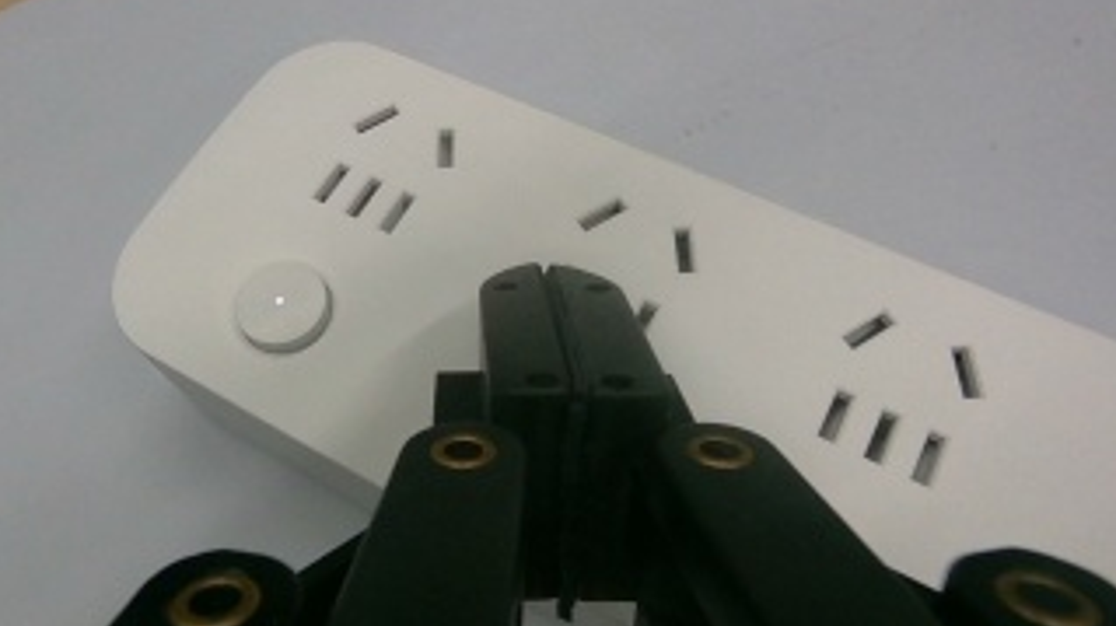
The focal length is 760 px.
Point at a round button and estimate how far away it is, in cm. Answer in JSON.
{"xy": [285, 306], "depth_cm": 11.9}
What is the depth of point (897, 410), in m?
0.11
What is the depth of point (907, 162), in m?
0.16
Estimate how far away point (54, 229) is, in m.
0.17
